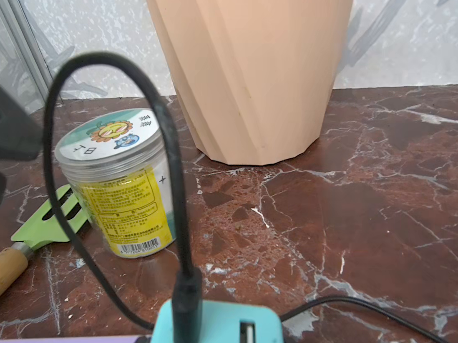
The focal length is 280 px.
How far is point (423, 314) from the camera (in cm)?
16.2
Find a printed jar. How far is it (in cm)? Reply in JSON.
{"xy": [111, 152], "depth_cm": 18.2}
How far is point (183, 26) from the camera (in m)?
0.225
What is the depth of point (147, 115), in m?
0.223
